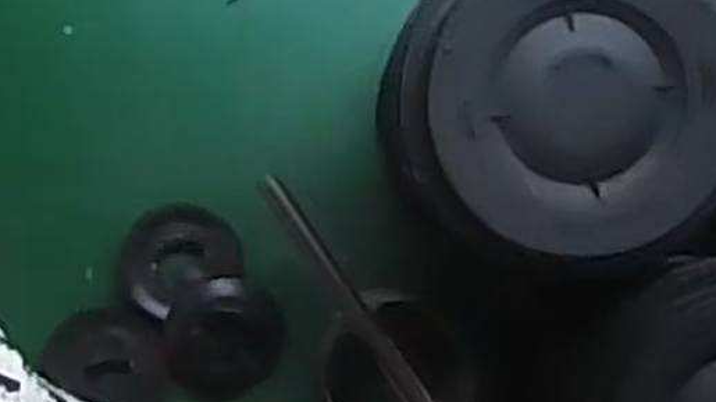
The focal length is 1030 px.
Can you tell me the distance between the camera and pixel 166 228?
0.499 meters

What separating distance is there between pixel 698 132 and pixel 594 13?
62mm

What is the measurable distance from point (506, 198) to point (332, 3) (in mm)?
159

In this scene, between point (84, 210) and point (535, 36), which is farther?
point (84, 210)

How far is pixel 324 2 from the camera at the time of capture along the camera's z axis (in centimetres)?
51.2

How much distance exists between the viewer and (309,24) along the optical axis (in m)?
0.515

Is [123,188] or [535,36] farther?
[123,188]

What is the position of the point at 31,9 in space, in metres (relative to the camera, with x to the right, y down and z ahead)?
(-0.163, -0.096, 0.508)

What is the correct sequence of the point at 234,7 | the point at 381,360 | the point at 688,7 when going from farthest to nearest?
the point at 234,7, the point at 381,360, the point at 688,7

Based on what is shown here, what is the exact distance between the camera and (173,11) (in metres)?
0.515

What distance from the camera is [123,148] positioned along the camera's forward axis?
1.705 feet

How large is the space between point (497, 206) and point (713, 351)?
11.2 centimetres

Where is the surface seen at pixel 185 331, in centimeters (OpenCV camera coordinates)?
(-8.5, 6.4, 50.1)

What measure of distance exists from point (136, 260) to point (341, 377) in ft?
0.379

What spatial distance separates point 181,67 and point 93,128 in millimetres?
54

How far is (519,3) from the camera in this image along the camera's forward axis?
402mm

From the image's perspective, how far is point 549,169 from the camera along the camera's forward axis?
41.2 cm

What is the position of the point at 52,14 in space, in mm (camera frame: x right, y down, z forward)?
(-153, -94, 510)

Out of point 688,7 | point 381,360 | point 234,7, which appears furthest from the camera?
point 234,7

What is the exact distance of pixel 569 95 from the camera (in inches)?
16.13

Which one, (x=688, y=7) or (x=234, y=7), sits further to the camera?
(x=234, y=7)

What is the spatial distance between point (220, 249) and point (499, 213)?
0.521 ft

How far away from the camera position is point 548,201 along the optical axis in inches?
16.15
